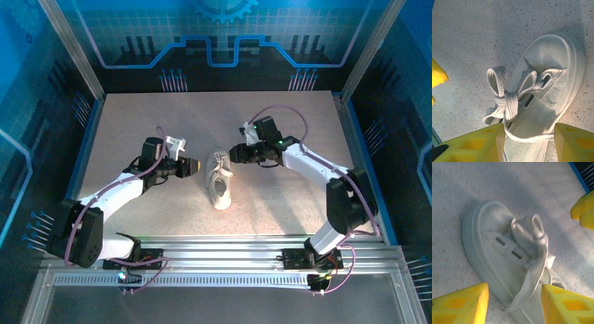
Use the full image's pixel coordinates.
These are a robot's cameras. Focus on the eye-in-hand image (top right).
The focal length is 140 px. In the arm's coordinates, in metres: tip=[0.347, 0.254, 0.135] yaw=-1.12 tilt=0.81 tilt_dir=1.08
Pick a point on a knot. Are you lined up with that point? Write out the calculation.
Knot: pixel (510, 100)
Where the gripper would land, going straight down: (574, 114)
Error right in the picture ≈ -0.040 m
Error up in the picture ≈ 0.021 m
Picture right, in the arm's axes = (cos(yaw), sin(yaw)) = (cos(-1.12), sin(-1.12)) = (0.436, -0.900)
Picture up, in the arm's axes = (-sin(yaw), cos(yaw)) = (0.900, 0.436)
Move = error right × picture right + error up × picture up = -0.040 × (0.436, -0.900) + 0.021 × (0.900, 0.436) = (0.001, 0.045) m
Goal = tip + move = (0.347, 0.254) + (0.001, 0.045) = (0.348, 0.299) m
Distance to move = √(0.001² + 0.045²) = 0.045 m
Lined up (within 0.02 m)? 0.045 ≥ 0.02, so no
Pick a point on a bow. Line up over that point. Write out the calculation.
Bow: pixel (506, 93)
Where the gripper would land, going straight down: (574, 114)
Error right in the picture ≈ -0.042 m
Error up in the picture ≈ 0.027 m
Picture right, in the arm's axes = (cos(yaw), sin(yaw)) = (cos(-1.12), sin(-1.12)) = (0.436, -0.900)
Picture up, in the arm's axes = (-sin(yaw), cos(yaw)) = (0.900, 0.436)
Move = error right × picture right + error up × picture up = -0.042 × (0.436, -0.900) + 0.027 × (0.900, 0.436) = (0.006, 0.050) m
Goal = tip + move = (0.347, 0.254) + (0.006, 0.050) = (0.353, 0.304) m
Distance to move = √(0.006² + 0.050²) = 0.050 m
Lined up before moving (within 0.02 m)? 0.050 ≥ 0.02, so no
